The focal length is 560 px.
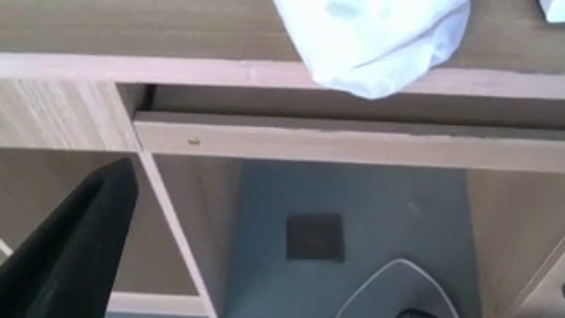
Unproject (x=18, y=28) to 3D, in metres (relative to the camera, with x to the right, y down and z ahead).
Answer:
(-0.217, -0.107, 0.486)

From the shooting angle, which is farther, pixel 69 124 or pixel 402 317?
pixel 402 317

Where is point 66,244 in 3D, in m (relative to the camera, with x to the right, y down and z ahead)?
(-0.039, 0.016, 0.105)

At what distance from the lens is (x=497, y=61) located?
0.450 meters

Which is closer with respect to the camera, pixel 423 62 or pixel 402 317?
pixel 423 62

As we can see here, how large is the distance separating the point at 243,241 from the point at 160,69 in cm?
71.4

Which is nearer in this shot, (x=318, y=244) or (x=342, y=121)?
(x=342, y=121)

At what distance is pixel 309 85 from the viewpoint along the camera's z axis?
1.539 feet

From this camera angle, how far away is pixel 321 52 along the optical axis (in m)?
0.393

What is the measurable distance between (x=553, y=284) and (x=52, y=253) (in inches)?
32.39

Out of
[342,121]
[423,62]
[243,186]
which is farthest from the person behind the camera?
[243,186]

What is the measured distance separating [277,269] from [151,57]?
715 millimetres

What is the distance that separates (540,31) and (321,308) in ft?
2.343

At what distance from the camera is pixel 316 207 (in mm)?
1180

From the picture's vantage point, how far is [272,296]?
1.072 metres

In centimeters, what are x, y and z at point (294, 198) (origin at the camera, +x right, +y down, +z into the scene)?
(3.0, 8.7, 119.5)

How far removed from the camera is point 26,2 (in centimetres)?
50.6

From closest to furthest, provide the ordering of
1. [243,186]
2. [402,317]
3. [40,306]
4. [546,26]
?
[40,306]
[546,26]
[402,317]
[243,186]

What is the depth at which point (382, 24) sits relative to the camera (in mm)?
386

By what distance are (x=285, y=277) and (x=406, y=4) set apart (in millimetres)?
789

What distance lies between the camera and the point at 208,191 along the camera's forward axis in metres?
0.888

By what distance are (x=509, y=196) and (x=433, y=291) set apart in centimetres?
25.1

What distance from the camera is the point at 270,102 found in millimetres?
555
